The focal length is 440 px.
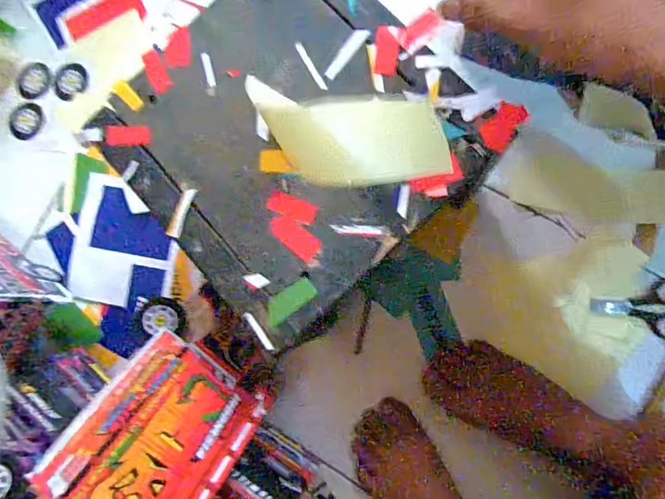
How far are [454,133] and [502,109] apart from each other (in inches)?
1.67

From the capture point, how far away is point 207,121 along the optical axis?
0.396 metres

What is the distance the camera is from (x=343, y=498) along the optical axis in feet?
1.768

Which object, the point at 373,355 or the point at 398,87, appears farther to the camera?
the point at 373,355

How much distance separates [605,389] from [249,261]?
43.2cm

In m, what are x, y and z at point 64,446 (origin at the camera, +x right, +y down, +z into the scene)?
(-0.222, 0.163, 0.373)

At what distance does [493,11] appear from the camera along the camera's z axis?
293 mm

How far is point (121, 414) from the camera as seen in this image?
15.47 inches

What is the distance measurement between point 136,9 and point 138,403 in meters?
0.550

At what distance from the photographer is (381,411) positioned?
0.537 m

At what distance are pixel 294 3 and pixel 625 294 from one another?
0.477 metres

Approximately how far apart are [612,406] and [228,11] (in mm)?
575

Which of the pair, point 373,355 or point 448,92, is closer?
point 448,92

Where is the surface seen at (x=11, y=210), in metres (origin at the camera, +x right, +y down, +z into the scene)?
(-0.455, -0.056, 0.640)

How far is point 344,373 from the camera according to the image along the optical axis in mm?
560

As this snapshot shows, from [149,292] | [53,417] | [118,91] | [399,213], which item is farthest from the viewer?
[149,292]

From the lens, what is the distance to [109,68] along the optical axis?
635 mm

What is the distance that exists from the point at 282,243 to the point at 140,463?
0.228 metres

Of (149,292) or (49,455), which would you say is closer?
(49,455)

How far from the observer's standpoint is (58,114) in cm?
64.2

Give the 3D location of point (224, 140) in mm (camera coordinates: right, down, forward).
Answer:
(-95, -96, 390)

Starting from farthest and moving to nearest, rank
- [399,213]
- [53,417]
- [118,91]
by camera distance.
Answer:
1. [53,417]
2. [118,91]
3. [399,213]

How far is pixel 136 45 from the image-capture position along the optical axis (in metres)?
0.632
